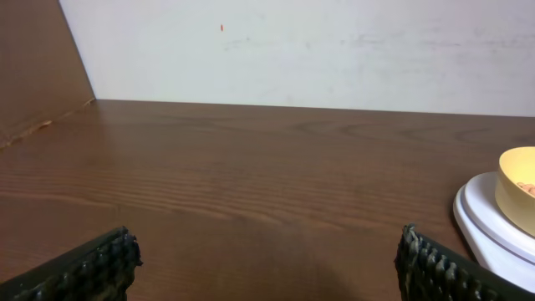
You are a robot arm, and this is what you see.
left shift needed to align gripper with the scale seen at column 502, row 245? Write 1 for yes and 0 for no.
0
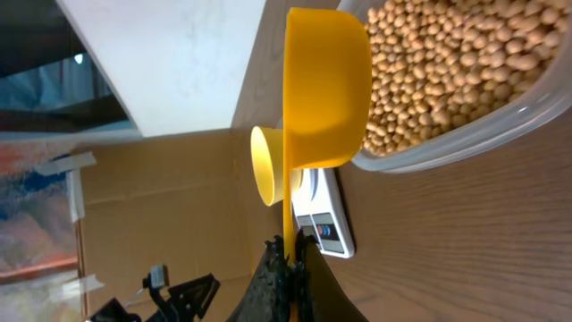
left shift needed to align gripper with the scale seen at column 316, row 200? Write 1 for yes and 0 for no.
0
